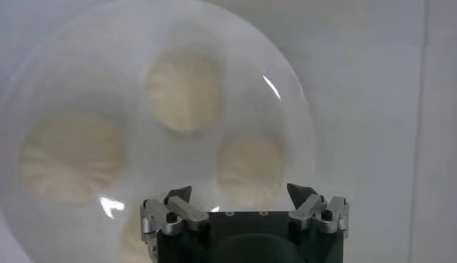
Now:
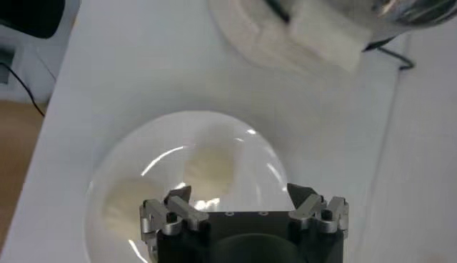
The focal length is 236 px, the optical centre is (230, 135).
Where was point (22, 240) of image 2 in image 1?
out of view
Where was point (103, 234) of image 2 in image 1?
[36, 200]
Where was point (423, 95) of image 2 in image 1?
out of view
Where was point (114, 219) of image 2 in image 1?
[50, 177]
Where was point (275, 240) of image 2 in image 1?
on the gripper
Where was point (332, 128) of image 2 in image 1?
[353, 20]
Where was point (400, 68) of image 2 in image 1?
out of view
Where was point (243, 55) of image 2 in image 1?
out of view
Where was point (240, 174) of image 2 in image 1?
[231, 92]
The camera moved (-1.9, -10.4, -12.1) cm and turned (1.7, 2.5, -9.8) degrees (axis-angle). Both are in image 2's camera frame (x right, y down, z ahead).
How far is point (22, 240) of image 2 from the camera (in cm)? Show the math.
Match in image 1: out of view, so can't triangulate
Depth by eye ~ 30.5 cm
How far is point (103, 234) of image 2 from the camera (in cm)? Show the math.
Match in image 1: (36, 200)
Lens distortion: small
Without the rotation = (36, 200) rotated by (-1.7, -2.5, 9.8) degrees = (7, 174)
Parallax in x = 7 - 103 = -96 px
Pixels from centre = 7 - 230 = -223 px
Depth = (focal length * move right - pixels from centre * move ahead) / parallax = (236 * (-1.9) - (-223) * (-12.1)) / (-96) = (-448.4 - 2698.3) / (-96) = -3146.7 / (-96) = 32.8 cm
